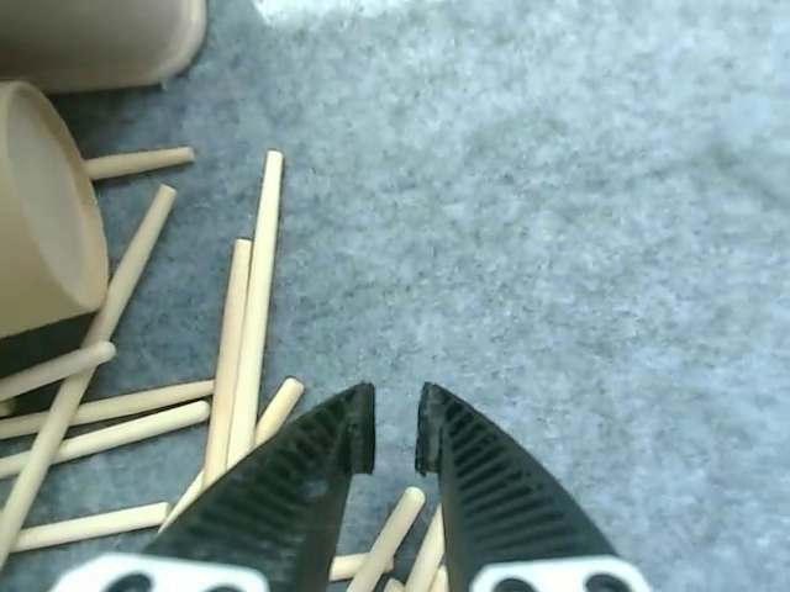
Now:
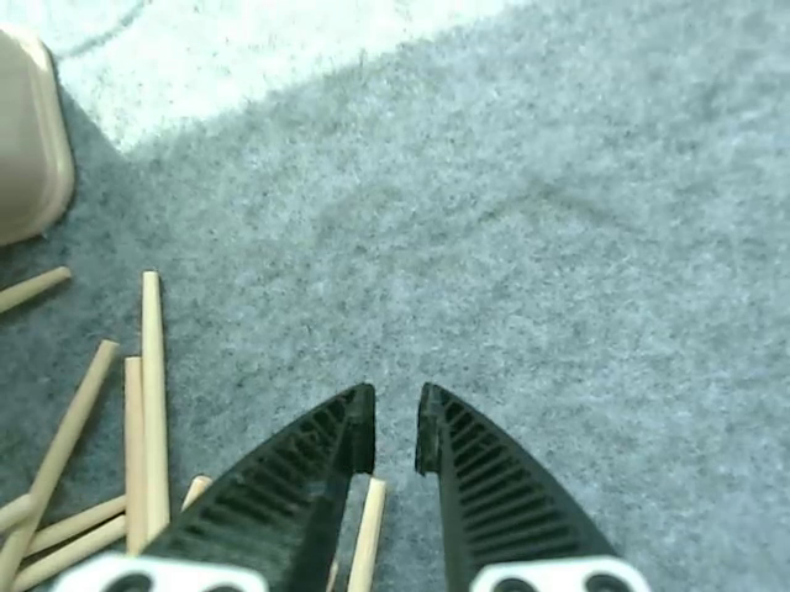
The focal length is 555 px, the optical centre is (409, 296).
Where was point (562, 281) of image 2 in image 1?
[716, 261]
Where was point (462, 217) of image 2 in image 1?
[625, 169]
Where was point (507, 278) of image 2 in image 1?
[660, 244]
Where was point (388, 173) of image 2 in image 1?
[557, 102]
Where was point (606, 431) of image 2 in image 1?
[727, 422]
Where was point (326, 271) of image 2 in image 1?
[466, 194]
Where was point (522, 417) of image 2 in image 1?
[642, 391]
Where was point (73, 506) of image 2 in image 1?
[148, 381]
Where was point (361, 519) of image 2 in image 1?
hidden
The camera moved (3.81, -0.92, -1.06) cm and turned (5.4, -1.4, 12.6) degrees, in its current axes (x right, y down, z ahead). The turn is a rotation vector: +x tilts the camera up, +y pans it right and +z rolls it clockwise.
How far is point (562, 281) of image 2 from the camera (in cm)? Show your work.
Same point in image 1: (716, 261)
Lens distortion: small
Without the rotation = (716, 261) rotated by (-5.4, 1.4, -12.6) degrees = (722, 245)
Shift in x = 722 - 562 = 160 px
Pixels from centre = 722 - 409 = 313 px
Depth = (focal length * move right - pixels from centre * move ahead) / shift = (555 * 3.81 - 313 * (-1.06)) / 160 = (2114.55 - (-331.78)) / 160 = 2446.33 / 160 = 15.3 cm
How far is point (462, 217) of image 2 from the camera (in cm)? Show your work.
Same point in image 1: (625, 169)
Lens distortion: small
Without the rotation = (625, 169) rotated by (-5.4, 1.4, -12.6) degrees = (609, 177)
Shift in x = 609 - 462 = 147 px
Pixels from centre = 609 - 409 = 200 px
Depth = (focal length * move right - pixels from centre * move ahead) / shift = (555 * 3.81 - 200 * (-1.06)) / 147 = (2114.55 - (-212)) / 147 = 2326.55 / 147 = 15.8 cm
